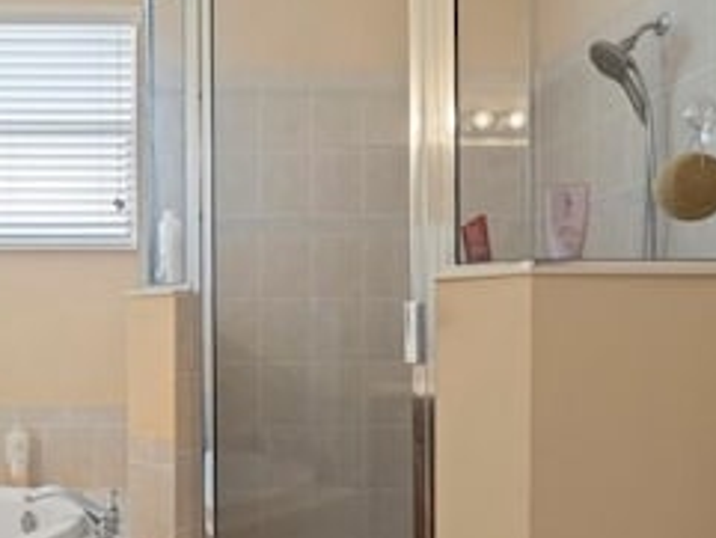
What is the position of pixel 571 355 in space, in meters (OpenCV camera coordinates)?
(0.35, 0.16, 1.61)

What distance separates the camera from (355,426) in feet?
6.95

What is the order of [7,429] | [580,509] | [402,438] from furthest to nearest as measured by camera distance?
[7,429]
[402,438]
[580,509]

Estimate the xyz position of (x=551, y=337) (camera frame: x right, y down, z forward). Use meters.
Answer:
(0.32, 0.13, 1.60)

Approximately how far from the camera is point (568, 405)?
160 centimetres

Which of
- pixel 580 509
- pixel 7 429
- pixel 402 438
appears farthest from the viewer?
pixel 7 429

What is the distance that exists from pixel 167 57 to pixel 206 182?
392 millimetres

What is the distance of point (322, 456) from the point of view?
220 centimetres

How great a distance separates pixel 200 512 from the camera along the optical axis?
2.06 meters

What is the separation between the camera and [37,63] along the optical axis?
9.59 ft

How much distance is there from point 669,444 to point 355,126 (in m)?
1.05

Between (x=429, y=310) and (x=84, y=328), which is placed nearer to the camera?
(x=429, y=310)

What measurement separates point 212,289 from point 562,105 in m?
0.90

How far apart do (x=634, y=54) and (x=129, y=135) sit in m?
1.61

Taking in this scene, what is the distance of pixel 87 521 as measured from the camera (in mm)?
2190

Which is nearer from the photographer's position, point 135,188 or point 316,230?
point 316,230

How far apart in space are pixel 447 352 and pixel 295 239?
2.17 ft

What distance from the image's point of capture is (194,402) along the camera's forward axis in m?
2.07

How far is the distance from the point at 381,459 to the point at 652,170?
868 millimetres

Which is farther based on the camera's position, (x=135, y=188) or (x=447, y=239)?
(x=135, y=188)

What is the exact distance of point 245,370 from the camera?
7.11ft

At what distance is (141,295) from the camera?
2.10 meters

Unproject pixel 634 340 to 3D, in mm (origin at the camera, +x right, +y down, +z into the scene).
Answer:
(459, 133, 1640)
